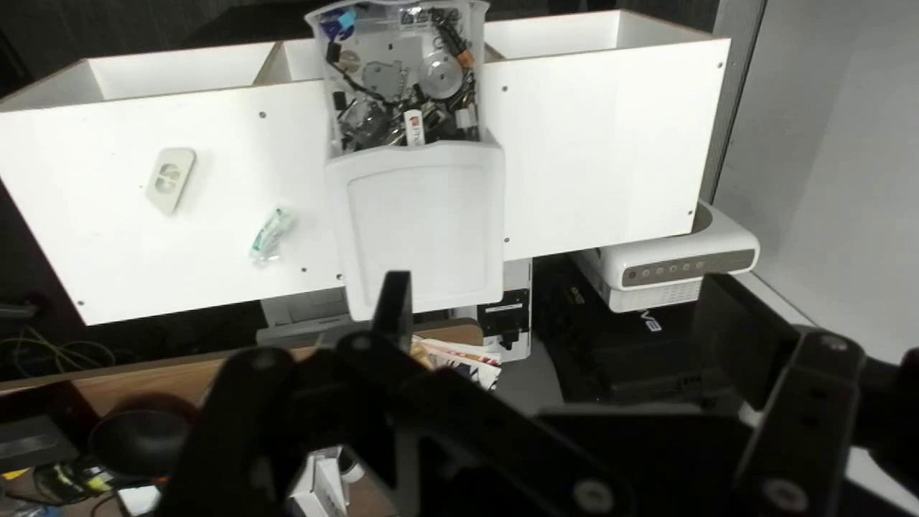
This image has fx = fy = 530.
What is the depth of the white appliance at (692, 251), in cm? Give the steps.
Real size ≈ 38.1 cm
Opposite edges: (597, 291), (746, 230)
Apparent size = sqrt((746 - 597)^2 + (291 - 230)^2) = 161 px
Distance from the camera = focal length * real size / apparent size = 530 * 38.1 / 161 = 125.4 cm
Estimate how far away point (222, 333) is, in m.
1.502
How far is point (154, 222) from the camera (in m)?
0.669
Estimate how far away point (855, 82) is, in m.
1.242
